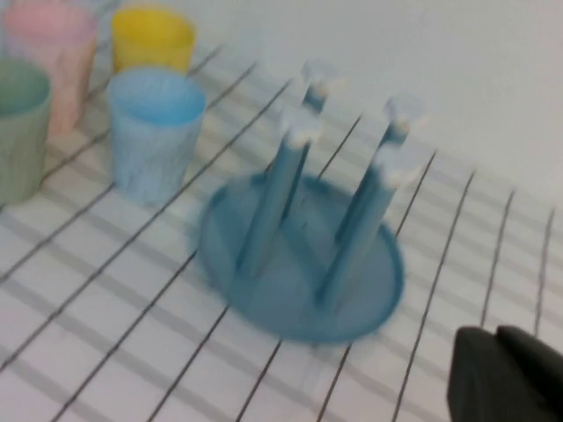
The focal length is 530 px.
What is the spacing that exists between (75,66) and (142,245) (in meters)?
0.163

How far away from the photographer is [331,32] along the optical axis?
59.1 cm

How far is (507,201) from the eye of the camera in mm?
583

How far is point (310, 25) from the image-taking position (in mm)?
596

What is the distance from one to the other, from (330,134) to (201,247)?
23.3 cm

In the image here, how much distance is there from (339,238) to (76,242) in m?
0.219

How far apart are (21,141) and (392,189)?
0.261 m

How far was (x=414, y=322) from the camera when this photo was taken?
440mm

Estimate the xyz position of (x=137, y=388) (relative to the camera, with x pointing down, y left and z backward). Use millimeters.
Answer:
(107, 92, -347)

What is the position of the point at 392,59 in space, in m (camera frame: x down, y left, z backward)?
(-0.177, -0.122, -0.580)

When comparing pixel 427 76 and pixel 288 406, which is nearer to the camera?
pixel 288 406

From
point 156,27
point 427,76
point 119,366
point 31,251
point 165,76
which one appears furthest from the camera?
point 427,76

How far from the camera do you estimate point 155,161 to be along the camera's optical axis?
16.50 inches

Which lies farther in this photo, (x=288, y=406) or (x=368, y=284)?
(x=368, y=284)

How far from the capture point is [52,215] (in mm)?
426

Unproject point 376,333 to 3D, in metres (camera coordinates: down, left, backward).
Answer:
(0.088, -0.076, -0.422)

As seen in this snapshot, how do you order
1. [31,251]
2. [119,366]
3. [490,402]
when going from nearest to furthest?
[490,402], [119,366], [31,251]

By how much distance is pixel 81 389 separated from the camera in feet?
1.110

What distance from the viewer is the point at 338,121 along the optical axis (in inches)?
23.99

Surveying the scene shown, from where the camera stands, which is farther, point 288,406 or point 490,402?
point 288,406

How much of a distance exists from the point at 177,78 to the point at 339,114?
23.2 cm

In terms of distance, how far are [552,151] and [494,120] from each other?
0.219 ft

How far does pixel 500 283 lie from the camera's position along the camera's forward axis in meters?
0.496
